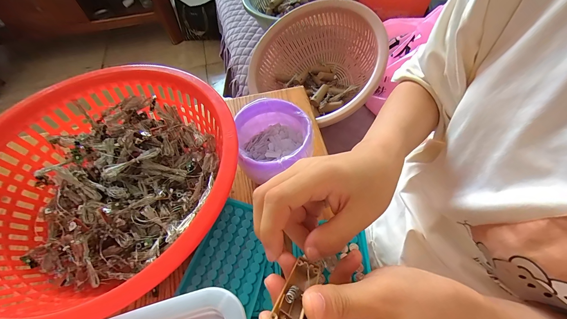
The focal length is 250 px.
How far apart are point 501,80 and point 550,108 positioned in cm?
4.1

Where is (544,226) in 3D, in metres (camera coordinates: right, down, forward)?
(0.184, 0.047, 0.178)

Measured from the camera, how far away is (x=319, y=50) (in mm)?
620

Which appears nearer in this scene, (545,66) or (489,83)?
(545,66)

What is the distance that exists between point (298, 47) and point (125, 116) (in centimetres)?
42.1

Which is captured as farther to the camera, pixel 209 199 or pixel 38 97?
pixel 38 97

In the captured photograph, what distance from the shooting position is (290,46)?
0.610 metres

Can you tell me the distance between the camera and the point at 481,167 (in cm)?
23.2

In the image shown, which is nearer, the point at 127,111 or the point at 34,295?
the point at 34,295

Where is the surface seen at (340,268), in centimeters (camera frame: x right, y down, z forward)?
(3.8, 7.3, 16.8)

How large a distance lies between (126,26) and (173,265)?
169.2 centimetres

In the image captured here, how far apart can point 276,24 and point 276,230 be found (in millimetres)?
536

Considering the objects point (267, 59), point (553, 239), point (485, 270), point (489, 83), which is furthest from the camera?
point (267, 59)

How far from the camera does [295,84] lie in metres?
0.580

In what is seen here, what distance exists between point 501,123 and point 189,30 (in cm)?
159.5

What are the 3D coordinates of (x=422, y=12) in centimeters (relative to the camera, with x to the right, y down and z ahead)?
(38.2, -40.5, 69.3)

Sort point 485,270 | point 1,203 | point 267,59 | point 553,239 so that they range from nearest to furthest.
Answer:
point 553,239 < point 485,270 < point 1,203 < point 267,59

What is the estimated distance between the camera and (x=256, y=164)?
0.312 m

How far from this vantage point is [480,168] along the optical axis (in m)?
0.234

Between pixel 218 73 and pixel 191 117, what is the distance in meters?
1.187

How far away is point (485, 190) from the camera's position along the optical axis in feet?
0.756

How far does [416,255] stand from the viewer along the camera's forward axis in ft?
0.941

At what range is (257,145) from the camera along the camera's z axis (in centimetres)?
37.9
